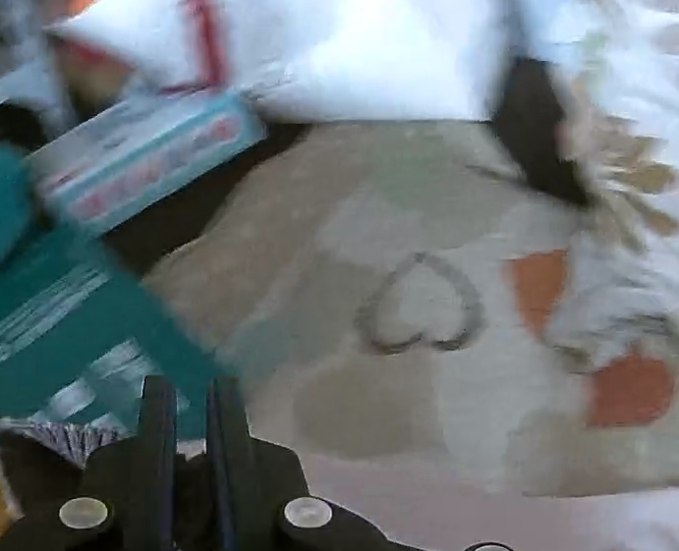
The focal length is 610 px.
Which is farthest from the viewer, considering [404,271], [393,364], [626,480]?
[404,271]

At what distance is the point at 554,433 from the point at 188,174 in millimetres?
404

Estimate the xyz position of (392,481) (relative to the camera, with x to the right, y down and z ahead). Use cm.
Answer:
(4.5, 15.1, 43.0)

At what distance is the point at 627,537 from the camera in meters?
0.381

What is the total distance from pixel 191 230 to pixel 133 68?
185mm

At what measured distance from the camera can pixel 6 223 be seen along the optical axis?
1.545ft

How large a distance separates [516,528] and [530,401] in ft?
0.355

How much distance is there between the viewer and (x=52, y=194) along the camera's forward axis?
49.9cm

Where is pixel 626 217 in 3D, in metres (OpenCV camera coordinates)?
(0.253, -0.044, 0.481)

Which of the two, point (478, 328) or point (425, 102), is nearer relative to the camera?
point (478, 328)

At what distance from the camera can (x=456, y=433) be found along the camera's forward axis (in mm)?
455

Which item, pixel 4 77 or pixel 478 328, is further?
pixel 4 77

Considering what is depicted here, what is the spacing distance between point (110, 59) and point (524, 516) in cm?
56.0

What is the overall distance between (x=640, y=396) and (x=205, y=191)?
441 millimetres

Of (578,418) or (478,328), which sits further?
(478,328)

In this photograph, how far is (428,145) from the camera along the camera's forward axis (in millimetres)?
676

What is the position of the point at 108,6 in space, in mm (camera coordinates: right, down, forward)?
(-200, -246, 479)

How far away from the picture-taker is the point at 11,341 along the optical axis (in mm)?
418

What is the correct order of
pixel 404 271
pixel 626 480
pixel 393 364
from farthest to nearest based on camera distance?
1. pixel 404 271
2. pixel 393 364
3. pixel 626 480

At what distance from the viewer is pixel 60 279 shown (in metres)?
0.453

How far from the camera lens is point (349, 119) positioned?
0.641m

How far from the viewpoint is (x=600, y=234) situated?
0.508 meters

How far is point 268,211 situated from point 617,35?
0.370m
